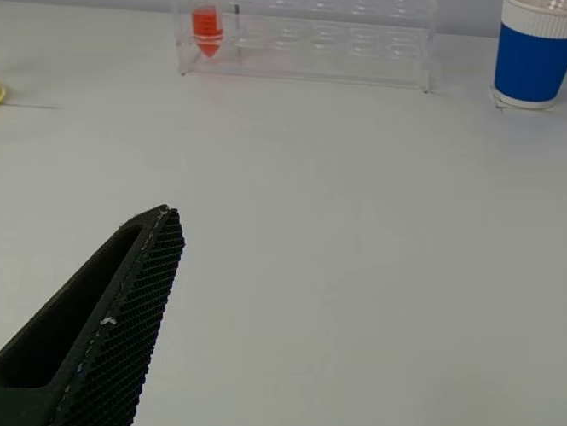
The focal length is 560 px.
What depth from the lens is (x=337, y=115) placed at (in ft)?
1.56

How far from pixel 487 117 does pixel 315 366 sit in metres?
0.31

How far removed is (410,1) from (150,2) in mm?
313

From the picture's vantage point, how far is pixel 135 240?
11.5 cm

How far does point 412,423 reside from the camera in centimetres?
23.5

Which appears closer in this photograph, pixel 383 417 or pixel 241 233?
pixel 383 417

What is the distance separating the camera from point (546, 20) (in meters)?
0.44

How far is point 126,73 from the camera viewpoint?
0.54 meters

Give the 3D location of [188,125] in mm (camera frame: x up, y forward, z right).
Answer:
(70, 461, -74)

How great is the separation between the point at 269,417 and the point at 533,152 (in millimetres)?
309

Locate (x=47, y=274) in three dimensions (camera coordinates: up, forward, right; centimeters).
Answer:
(-3.4, 32.1, -12.9)

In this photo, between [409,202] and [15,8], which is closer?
[409,202]

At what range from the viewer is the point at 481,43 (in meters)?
0.62

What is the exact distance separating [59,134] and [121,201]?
0.11 metres

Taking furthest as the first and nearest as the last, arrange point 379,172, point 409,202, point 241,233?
point 379,172, point 409,202, point 241,233

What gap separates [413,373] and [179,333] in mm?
118

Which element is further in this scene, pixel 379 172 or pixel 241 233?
pixel 379 172

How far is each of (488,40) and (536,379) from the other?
48.7cm

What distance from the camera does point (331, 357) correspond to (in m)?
0.27

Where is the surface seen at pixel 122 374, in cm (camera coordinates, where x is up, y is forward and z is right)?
(-2.7, 9.5, -2.7)

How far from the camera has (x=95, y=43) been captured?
0.61 m

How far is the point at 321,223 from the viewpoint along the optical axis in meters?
0.35

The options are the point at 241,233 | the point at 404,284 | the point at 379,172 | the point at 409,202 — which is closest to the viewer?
the point at 404,284
